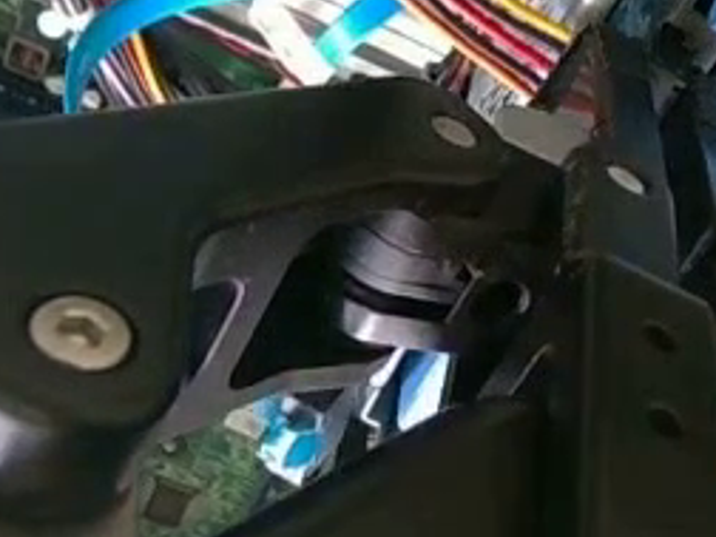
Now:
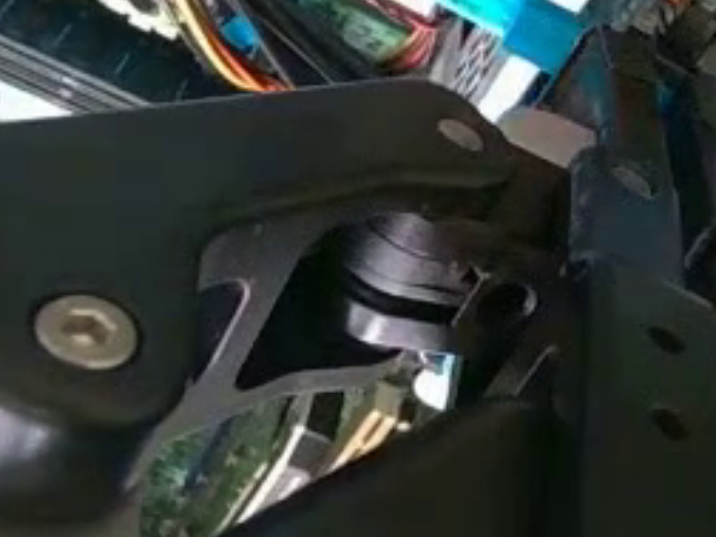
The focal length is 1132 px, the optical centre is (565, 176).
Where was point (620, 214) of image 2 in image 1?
on the gripper
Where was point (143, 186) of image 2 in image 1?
on the gripper
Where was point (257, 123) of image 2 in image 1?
on the gripper
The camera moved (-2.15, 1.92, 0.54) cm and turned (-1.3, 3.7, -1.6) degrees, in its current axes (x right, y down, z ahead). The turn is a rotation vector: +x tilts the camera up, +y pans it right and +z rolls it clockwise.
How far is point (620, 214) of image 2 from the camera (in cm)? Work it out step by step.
In image 1: it moves with the camera, so can't triangulate
Depth by eye ~ 11.1 cm
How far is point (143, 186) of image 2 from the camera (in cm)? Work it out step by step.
In image 1: it moves with the camera, so can't triangulate
Depth by eye ~ 8.4 cm
